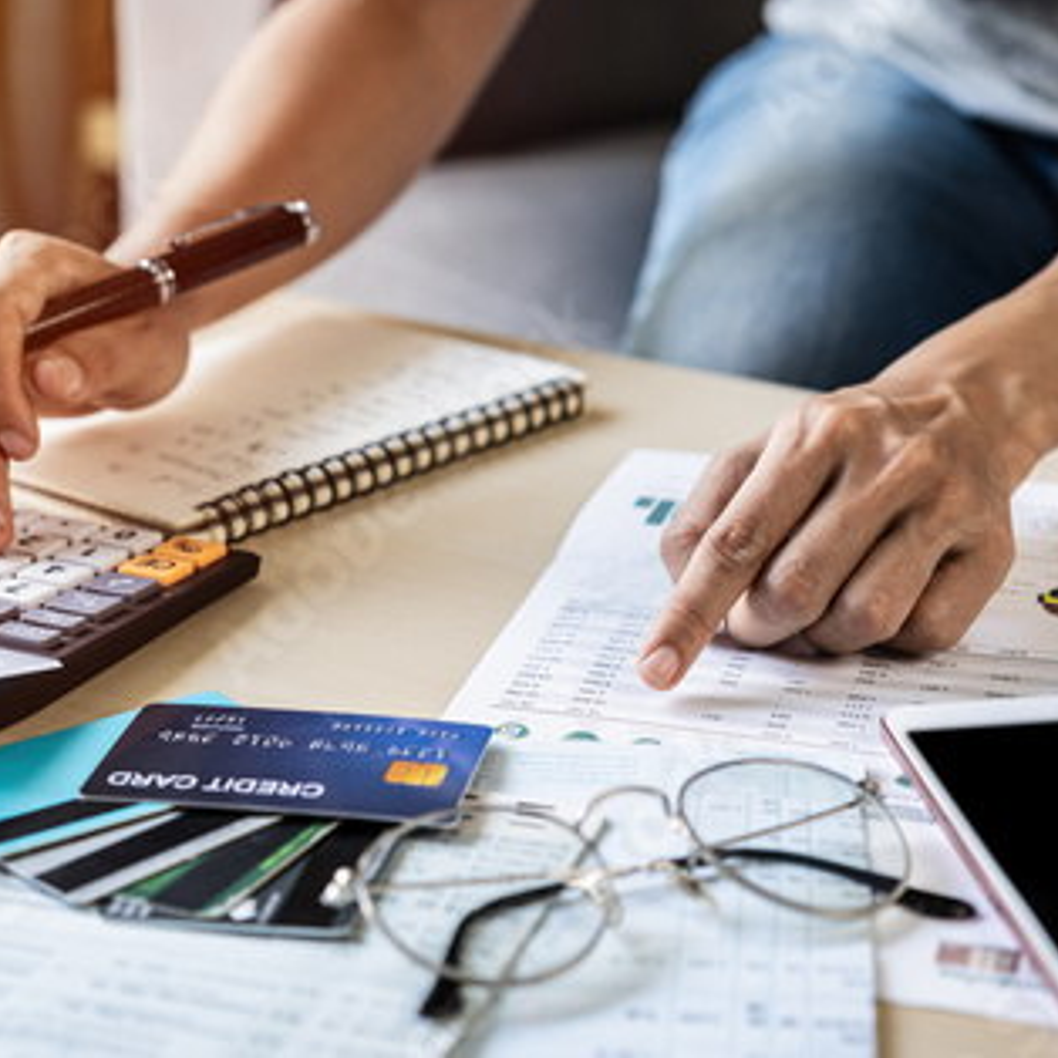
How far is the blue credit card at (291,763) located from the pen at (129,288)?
0.204 m
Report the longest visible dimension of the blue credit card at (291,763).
0.082 m
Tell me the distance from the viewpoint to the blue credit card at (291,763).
0.546 m
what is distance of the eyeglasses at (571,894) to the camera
0.509 m
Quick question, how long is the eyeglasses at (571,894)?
0.118 m
